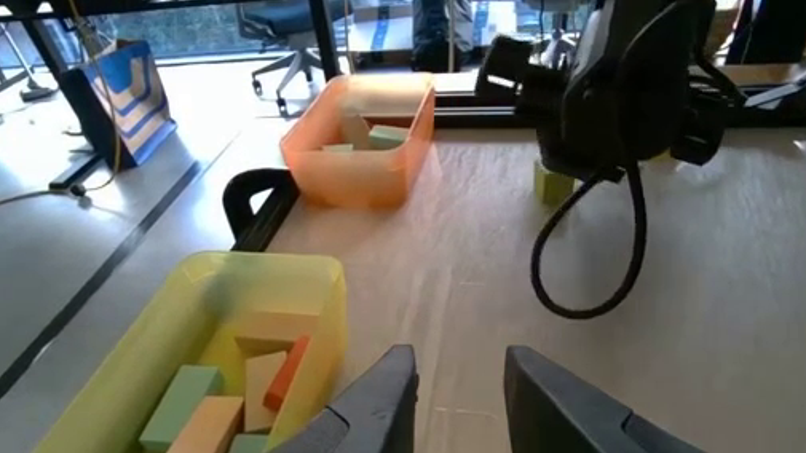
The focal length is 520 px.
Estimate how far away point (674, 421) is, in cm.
31.0
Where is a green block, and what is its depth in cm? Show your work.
Position in the image: (195, 383)
Endpoints: (141, 444), (212, 367)
Size in pixels = sqrt((212 - 141)**2 + (444 - 367)**2) = 105 px
True size ~ 6.5 cm
Depth = focal length * true size / size in pixels = 520 * 6.5 / 105 = 32.2 cm
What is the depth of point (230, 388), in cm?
36.5
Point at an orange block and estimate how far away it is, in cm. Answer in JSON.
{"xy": [198, 449], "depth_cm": 30.2}
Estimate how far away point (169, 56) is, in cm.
331.3
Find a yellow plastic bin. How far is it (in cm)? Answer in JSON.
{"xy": [224, 286], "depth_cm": 39.5}
